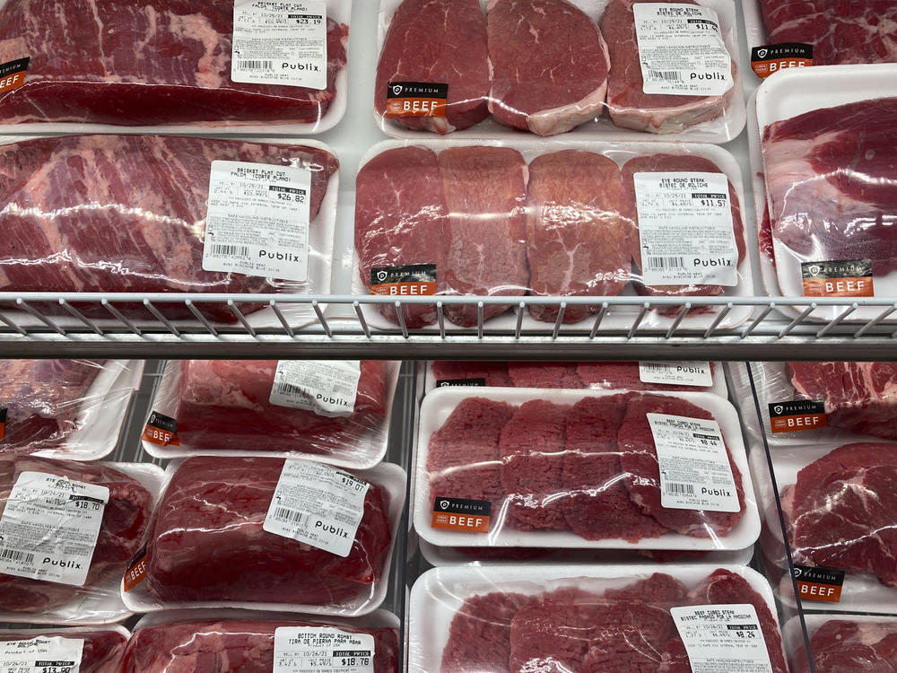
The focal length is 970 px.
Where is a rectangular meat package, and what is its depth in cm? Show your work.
Location: (270, 537)
Opposite edges: (135, 561), (396, 526)
Apparent span = √((396 - 135)² + (561 - 526)²) = 263 px
Physical span ≈ 20.8 cm
Distance from the camera = focal length · physical span / apparent span = 970 · 20.8 / 263 = 76.7 cm
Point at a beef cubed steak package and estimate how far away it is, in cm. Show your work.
Location: (581, 470)
Opposite edges: (417, 462), (748, 478)
Apparent span = √((748 - 417)² + (478 - 462)²) = 331 px
Physical span ≈ 26.6 cm
Distance from the camera = focal length · physical span / apparent span = 970 · 26.6 / 331 = 78.0 cm
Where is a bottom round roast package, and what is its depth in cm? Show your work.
Location: (274, 408)
Opposite edges: (152, 412), (390, 406)
Apparent span = √((390 - 152)² + (412 - 406)²) = 238 px
Physical span ≈ 20.7 cm
Distance from the camera = focal length · physical span / apparent span = 970 · 20.7 / 238 = 84.4 cm
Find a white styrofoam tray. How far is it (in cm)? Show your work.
Location: (569, 538)
Opposite edges: (415, 463), (752, 493)
Apparent span = √((752 - 415)² + (493 - 463)²) = 338 px
Physical span ≈ 27.3 cm
Distance from the camera = focal length · physical span / apparent span = 970 · 27.3 / 338 = 78.3 cm
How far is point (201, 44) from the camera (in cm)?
75.4
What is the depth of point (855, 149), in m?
0.700
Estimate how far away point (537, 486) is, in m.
0.779
